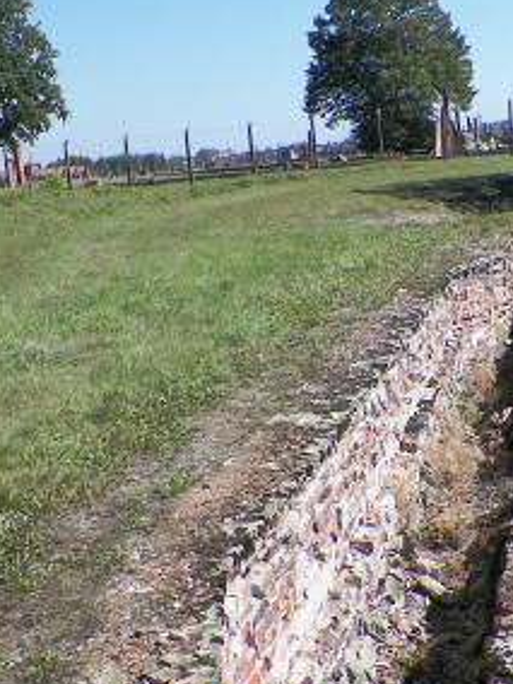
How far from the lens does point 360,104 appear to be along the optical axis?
163 ft

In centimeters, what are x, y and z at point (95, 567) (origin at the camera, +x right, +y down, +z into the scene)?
(-65, 92, 449)

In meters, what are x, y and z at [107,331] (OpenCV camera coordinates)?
(-1.25, -0.08, 9.54)

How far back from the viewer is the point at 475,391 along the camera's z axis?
10.0 metres

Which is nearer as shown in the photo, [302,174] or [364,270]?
[364,270]

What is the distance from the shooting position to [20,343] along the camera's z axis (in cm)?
935

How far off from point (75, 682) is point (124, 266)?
36.2 ft

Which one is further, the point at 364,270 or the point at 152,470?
the point at 364,270

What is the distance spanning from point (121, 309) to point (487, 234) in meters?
6.00

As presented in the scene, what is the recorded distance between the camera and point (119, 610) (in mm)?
4073

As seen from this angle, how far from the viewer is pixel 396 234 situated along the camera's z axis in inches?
603

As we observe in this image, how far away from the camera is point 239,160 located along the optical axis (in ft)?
173

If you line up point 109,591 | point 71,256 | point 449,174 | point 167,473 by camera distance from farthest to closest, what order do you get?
point 449,174, point 71,256, point 167,473, point 109,591

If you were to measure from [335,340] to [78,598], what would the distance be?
14.8ft

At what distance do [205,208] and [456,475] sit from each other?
16387 millimetres

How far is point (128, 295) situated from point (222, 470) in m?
6.18

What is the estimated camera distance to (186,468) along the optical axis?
5.60m

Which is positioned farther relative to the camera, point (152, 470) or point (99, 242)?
point (99, 242)

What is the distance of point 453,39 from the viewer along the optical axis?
50613mm

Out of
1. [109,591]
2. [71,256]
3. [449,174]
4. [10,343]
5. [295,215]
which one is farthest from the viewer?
[449,174]

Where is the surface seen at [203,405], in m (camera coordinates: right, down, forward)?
(-0.32, 0.40, 6.77)

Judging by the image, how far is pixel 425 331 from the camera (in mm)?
8974

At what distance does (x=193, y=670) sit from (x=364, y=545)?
263 cm
